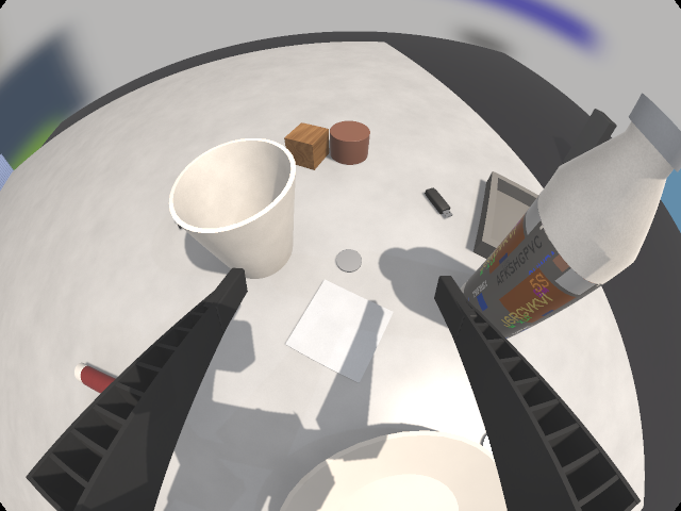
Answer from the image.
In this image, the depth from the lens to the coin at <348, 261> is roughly two hundred six millimetres.
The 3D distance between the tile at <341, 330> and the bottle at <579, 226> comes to one hundred fifty-five millimetres.
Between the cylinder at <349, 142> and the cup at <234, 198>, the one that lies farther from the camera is the cylinder.
